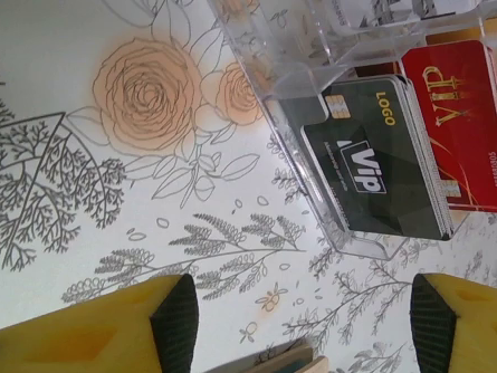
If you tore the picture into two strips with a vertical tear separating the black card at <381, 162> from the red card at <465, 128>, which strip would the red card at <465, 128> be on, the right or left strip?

Right.

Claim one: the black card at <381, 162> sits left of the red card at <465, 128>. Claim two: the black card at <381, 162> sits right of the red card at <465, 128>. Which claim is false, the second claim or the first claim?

The second claim.

